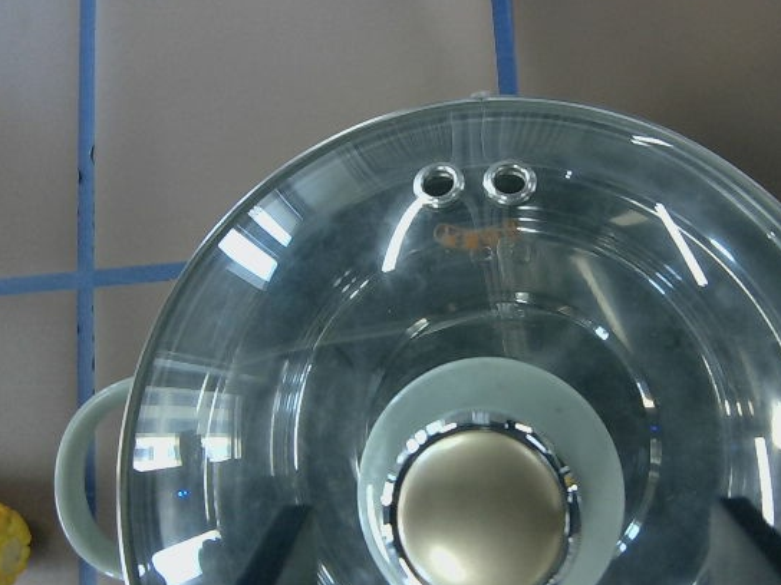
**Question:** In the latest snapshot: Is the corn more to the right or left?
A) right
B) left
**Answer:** B

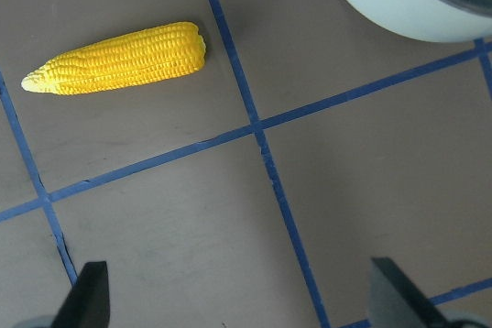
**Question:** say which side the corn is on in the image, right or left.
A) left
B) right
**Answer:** A

